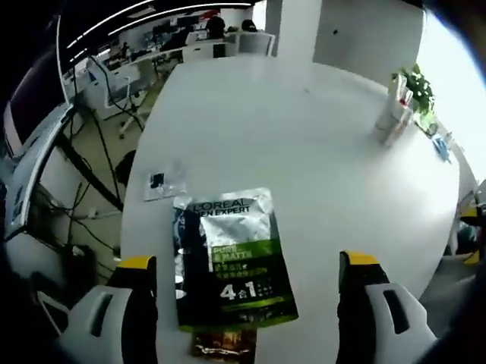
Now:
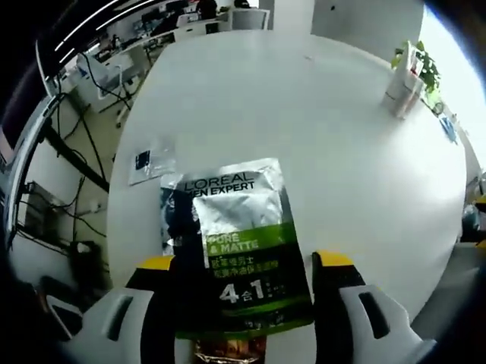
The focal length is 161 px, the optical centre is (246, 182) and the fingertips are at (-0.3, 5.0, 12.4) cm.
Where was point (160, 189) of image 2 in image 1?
[173, 208]
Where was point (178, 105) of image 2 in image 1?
[188, 134]
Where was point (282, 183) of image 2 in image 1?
[272, 207]
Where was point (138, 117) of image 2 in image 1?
[151, 139]
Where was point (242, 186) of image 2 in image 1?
[240, 209]
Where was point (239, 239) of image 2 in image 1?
[237, 250]
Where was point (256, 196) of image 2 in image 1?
[251, 218]
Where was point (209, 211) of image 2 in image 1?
[214, 228]
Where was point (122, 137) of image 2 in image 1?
[136, 156]
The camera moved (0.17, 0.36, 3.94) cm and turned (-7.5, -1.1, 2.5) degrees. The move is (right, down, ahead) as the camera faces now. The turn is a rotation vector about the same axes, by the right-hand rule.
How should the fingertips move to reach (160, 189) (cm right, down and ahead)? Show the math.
Match in image 1: (173, 208)
Lens distortion: too large to triangulate
Depth by eye ≈ 14.5 cm
Right of the camera ≈ -8.5 cm
Down from the camera ≈ 0.8 cm
Offset = (right, down, depth) − fingertips = (-8.5, 0.8, 14.5) − (-0.3, 5.0, 12.4) = (-8.2, -4.2, 2.1) cm
Between the fingers? no
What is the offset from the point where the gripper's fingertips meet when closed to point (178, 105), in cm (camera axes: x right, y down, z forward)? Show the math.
Match in image 1: (188, 134)
Lens distortion: too large to triangulate
Depth by eye ≈ 21.0 cm
Right of the camera ≈ -10.2 cm
Down from the camera ≈ -11.6 cm
Offset = (right, down, depth) − fingertips = (-10.2, -11.6, 21.0) − (-0.3, 5.0, 12.4) = (-9.9, -16.6, 8.6) cm
Between the fingers? no
